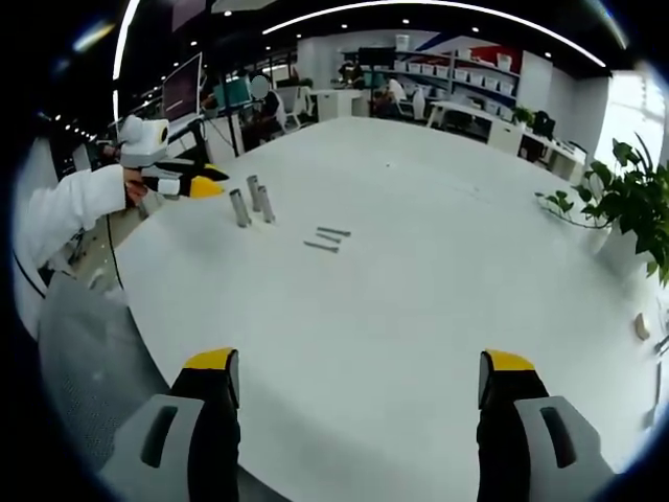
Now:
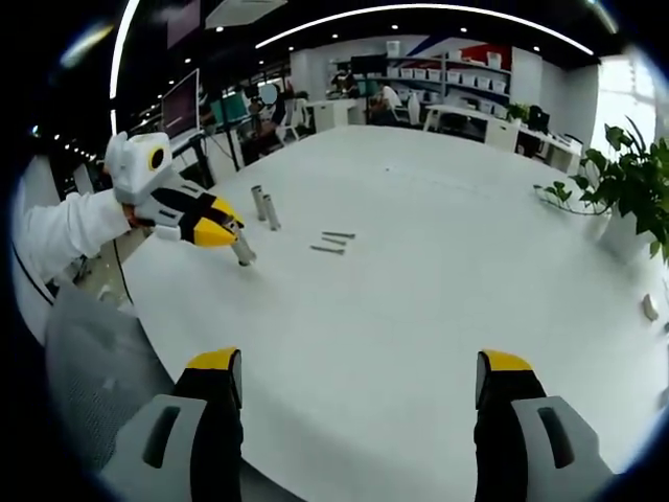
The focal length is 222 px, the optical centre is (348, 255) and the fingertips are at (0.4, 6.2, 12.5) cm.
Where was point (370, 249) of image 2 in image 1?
[366, 246]
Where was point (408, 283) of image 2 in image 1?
[403, 287]
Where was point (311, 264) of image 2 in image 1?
[305, 260]
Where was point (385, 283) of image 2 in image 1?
[379, 285]
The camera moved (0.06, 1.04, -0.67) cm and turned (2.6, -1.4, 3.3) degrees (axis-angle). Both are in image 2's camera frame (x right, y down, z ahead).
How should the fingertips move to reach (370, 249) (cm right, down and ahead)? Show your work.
In image 1: (366, 246)
Lens distortion: small
With the camera's turn undone = (366, 246) rotated by (-2.6, 1.4, -3.3) degrees = (371, 255)
Disparity in y = 255 - 249 = 6 px, too small to triangulate
Estimated depth ≈ 30.8 cm
Right of the camera = (x - centre x) · depth / focal length = (370 - 348) · 30.8 / 222 = 3.1 cm
Down from the camera = (y - centre y) · depth / focal length = (249 - 255) · 30.8 / 222 = -0.8 cm
Offset = (right, down, depth) - fingertips = (3.1, -0.8, 30.8) - (0.4, 6.2, 12.5) = (2.7, -7.0, 18.3) cm
Between the fingers? no
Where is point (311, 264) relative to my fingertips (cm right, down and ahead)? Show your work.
In image 1: (305, 260)
Lens distortion: small
With the camera's turn undone = (305, 260) rotated by (-2.6, 1.4, -3.3) degrees = (311, 272)
Disparity in y = 272 - 264 = 8 px, too small to triangulate
Estimated depth ≈ 29.3 cm
Right of the camera = (x - centre x) · depth / focal length = (311 - 348) · 29.3 / 222 = -4.9 cm
Down from the camera = (y - centre y) · depth / focal length = (264 - 255) · 29.3 / 222 = 1.2 cm
Offset = (right, down, depth) - fingertips = (-4.9, 1.2, 29.3) - (0.4, 6.2, 12.5) = (-5.3, -5.0, 16.8) cm
Between the fingers? no
